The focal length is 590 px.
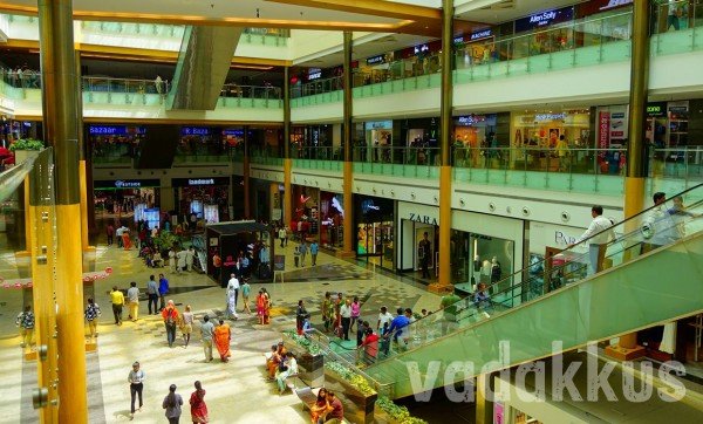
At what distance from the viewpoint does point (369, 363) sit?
13.0 meters

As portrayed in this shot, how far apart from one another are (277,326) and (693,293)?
12277 mm

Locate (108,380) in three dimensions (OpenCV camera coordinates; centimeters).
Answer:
(-540, 373, 1309)

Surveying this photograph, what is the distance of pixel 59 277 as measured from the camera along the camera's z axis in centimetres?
510

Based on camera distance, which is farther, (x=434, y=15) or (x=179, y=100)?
(x=179, y=100)

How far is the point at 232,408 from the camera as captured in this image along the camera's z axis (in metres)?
11.7

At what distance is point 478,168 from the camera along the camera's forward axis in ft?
60.9

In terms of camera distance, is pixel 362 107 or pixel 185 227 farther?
pixel 185 227

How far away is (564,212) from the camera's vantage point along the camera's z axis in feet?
50.5

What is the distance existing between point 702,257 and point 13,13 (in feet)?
64.2

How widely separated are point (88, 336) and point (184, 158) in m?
24.0

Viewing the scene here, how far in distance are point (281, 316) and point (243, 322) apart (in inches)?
47.4

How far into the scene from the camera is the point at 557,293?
343 inches

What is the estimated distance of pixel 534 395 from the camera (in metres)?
8.86

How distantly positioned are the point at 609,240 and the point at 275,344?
8.98 metres

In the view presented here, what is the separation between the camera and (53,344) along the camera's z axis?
340cm

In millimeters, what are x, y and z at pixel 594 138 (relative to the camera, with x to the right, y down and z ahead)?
(7608, -2292, 18438)

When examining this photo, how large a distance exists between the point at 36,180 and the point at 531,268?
7613 millimetres

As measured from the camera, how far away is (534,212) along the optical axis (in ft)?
53.9

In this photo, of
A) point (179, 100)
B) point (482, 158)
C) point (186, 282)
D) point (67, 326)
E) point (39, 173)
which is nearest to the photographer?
point (39, 173)

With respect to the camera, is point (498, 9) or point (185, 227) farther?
point (185, 227)

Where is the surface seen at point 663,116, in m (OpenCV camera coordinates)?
(8.55, -2.62, 16.14)

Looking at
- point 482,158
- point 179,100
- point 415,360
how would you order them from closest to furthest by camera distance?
point 415,360 < point 482,158 < point 179,100
